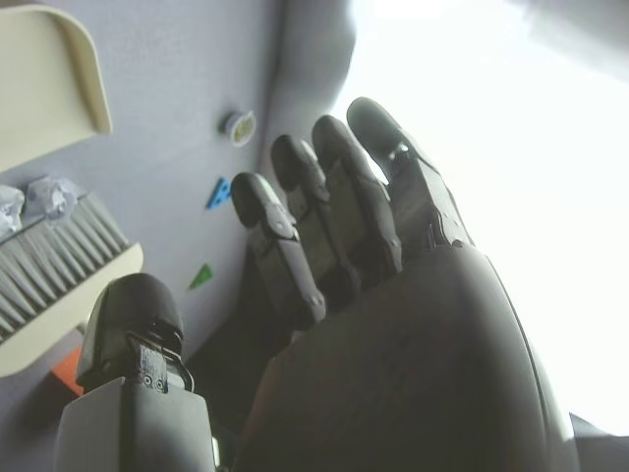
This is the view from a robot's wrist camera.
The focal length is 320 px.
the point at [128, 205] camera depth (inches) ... 14.1
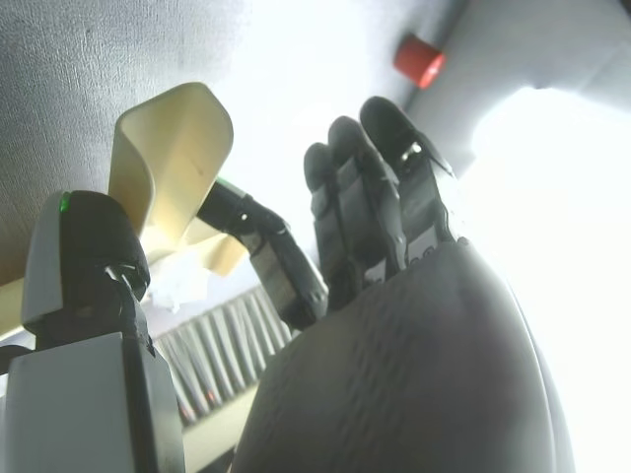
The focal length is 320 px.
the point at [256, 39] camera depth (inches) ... 6.6
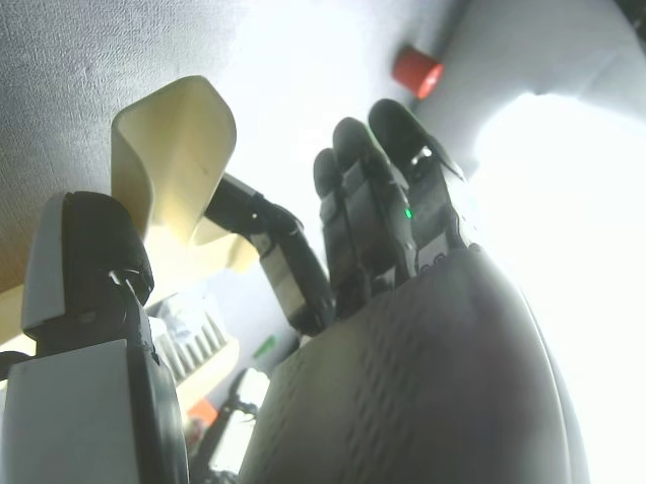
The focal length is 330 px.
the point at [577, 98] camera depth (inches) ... 11.3
